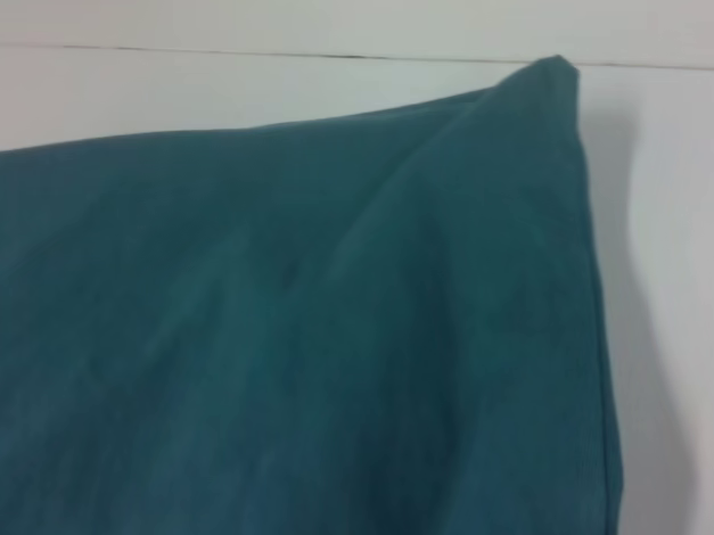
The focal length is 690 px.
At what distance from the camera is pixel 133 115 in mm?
318

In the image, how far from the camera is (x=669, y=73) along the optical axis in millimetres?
283

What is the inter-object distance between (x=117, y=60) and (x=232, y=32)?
58 millimetres

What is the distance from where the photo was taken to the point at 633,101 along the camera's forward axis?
278 mm

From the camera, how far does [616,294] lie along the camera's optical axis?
0.233m

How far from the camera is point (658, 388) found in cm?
21.5

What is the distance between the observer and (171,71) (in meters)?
0.329

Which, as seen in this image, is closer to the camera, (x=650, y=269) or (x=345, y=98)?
(x=650, y=269)

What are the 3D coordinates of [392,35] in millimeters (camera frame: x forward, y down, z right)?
(319, -107, 16)

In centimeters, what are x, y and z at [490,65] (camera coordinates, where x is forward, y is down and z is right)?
(30.0, -8.8, 5.8)

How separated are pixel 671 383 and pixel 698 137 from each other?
104 mm

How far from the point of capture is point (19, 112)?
0.333 metres

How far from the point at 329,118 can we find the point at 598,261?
0.123 m

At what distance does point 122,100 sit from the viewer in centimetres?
32.5

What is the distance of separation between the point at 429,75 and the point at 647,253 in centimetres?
12.1

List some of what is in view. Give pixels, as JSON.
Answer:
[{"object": "shirt", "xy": [288, 336]}]

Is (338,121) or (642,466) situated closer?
(642,466)

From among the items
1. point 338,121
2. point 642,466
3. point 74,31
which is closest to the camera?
point 642,466
